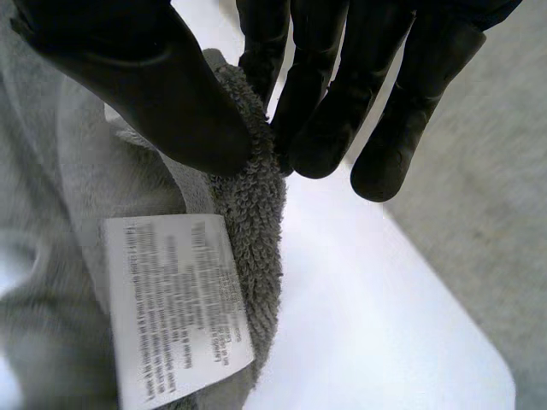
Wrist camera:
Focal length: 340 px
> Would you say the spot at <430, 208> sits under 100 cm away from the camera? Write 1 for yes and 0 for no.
1
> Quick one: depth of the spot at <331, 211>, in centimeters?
58.2 cm
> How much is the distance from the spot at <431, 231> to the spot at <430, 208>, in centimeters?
4.5 cm
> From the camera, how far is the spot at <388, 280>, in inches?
22.1 in
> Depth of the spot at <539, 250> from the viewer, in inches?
21.3 in
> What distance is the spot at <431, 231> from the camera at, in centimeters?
63.9 cm
